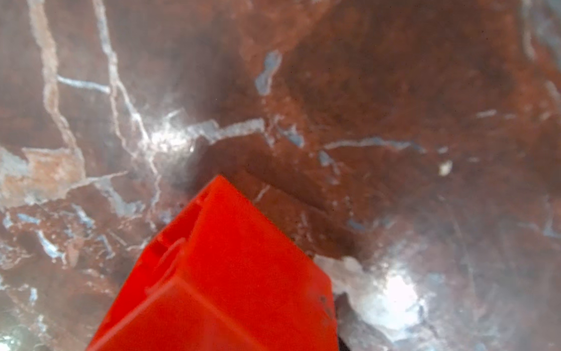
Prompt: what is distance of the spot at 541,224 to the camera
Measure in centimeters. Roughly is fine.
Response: 8

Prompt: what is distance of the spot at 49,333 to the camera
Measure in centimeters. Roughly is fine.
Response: 11

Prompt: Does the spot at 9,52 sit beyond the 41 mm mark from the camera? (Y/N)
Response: Y

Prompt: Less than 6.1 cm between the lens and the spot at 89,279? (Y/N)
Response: N

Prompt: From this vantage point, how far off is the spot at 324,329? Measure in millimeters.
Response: 75

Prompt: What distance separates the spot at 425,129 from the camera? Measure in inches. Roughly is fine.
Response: 3

